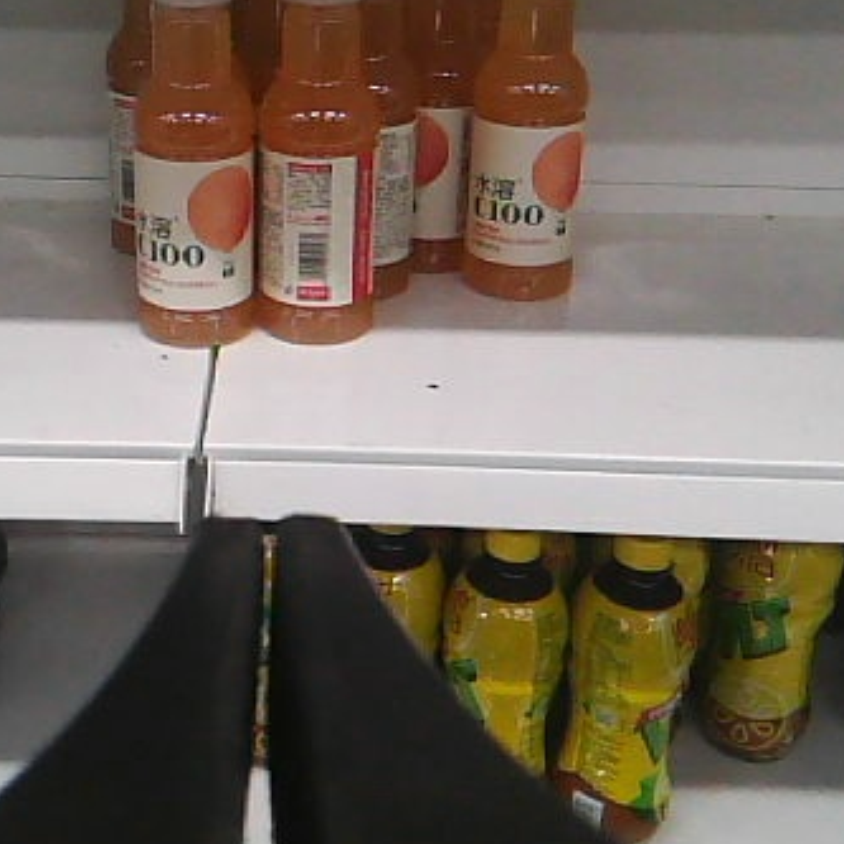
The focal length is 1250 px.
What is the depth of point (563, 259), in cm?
72.5
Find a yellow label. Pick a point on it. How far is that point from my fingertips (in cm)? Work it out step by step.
Where the fingertips would meet: at (267, 608), depth: about 12.0 cm
Yellow label: at (629, 665), depth: about 67.1 cm
Ahead = object depth - fingertip depth = 67.1 - 12.0 = 55.1 cm
Right of the fingertips: about 19.3 cm
Down from the fingertips: about 16.7 cm
Distance = sqrt(ahead^2 + right^2 + down^2) = sqrt(55.1^2 + 19.3^2 + 16.7^2) = 60.7 cm
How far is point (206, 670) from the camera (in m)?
0.087
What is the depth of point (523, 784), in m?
0.075
